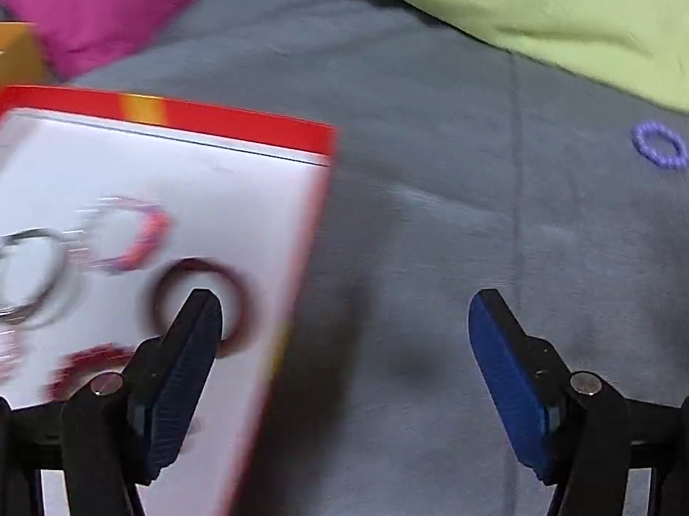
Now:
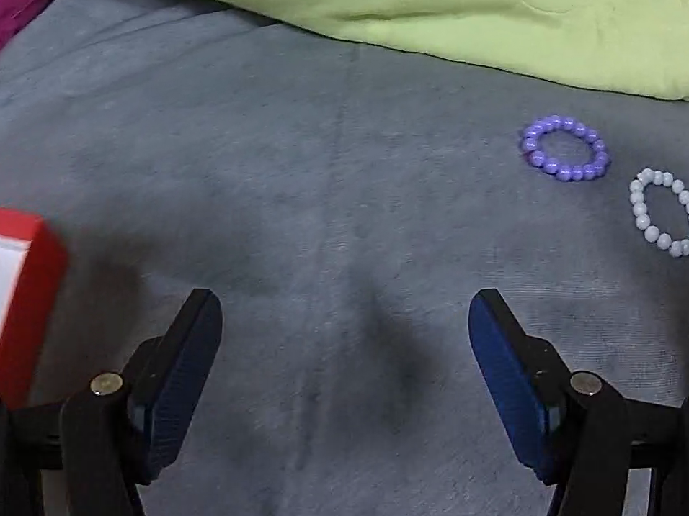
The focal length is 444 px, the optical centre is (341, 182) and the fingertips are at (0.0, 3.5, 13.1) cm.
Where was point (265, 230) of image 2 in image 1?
[475, 168]
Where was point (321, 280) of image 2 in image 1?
[518, 203]
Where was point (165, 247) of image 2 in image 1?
[405, 172]
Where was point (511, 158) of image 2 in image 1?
[627, 146]
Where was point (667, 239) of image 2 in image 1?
out of view
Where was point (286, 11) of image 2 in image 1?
[459, 18]
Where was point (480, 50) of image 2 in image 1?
[599, 70]
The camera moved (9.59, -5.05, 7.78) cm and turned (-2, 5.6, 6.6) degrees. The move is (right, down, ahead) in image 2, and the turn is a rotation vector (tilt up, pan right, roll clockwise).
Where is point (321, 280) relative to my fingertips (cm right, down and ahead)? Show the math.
In image 1: (518, 203)
Lens distortion: too large to triangulate
Depth by eye ≈ 19.2 cm
Right of the camera = (x - centre x) · depth / focal length = (321 - 341) · 19.2 / 444 = -0.9 cm
Down from the camera = (y - centre y) · depth / focal length = (280 - 182) · 19.2 / 444 = 4.2 cm
From the fingertips = (right, down, depth) - fingertips = (-0.9, 4.2, 19.2) - (0.0, 3.5, 13.1) = (-0.9, 0.7, 6.1) cm
Would the fingertips close on that exact spot? no
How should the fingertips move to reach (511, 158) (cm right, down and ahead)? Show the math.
In image 1: (627, 146)
Lens distortion: too large to triangulate
Depth by eye ≈ 25.1 cm
Right of the camera ≈ 10.2 cm
Down from the camera ≈ -1.5 cm
From the fingertips = (right, down, depth) - fingertips = (10.2, -1.5, 25.1) - (0.0, 3.5, 13.1) = (10.2, -5.0, 12.0) cm
Would the fingertips close on that exact spot? no
